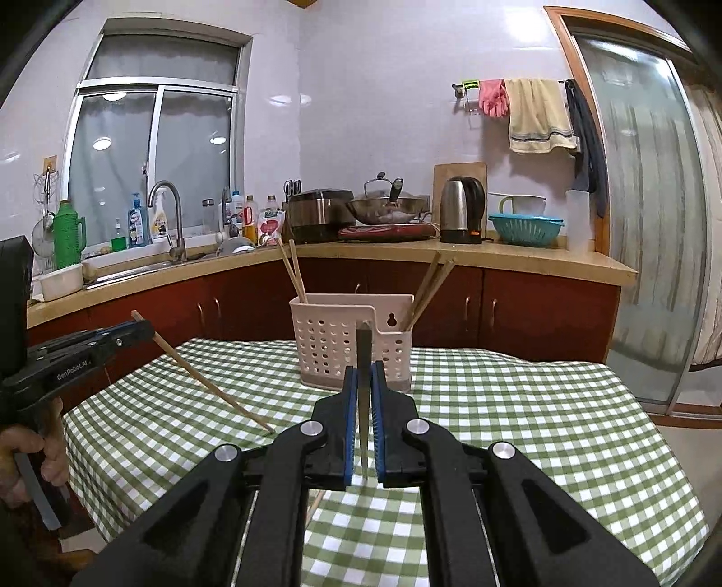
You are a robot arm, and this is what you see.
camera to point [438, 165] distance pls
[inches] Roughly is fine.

45 in

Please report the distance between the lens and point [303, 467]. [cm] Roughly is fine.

7 cm

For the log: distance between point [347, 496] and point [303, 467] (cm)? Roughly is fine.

23 cm

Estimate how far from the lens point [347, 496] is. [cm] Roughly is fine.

24 cm

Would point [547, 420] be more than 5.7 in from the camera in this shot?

yes

